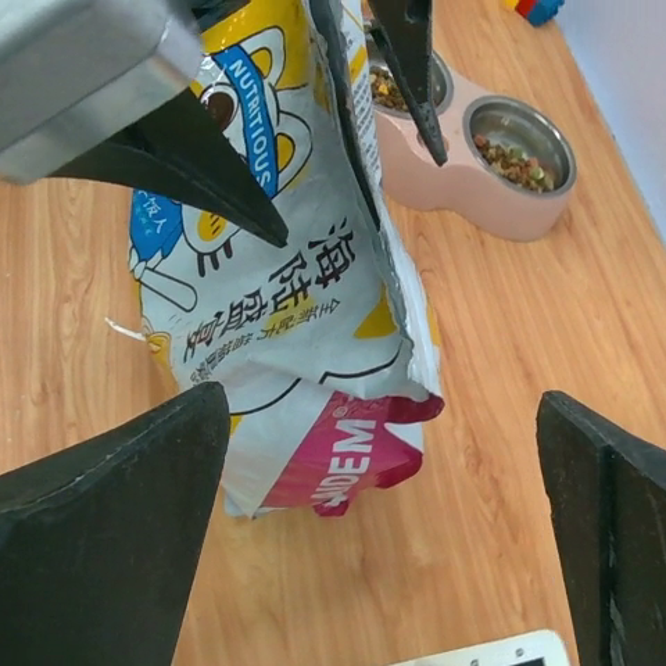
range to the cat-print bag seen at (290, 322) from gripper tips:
10 cm
